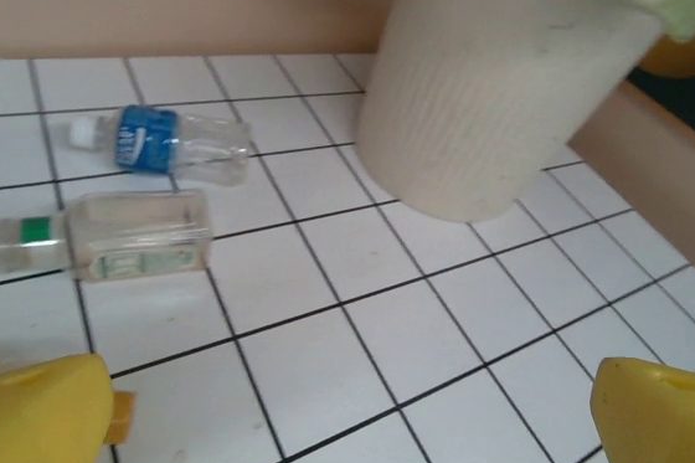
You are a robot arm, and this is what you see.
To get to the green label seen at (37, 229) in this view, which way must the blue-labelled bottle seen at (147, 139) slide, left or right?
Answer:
left
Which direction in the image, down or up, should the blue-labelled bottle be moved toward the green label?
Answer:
down
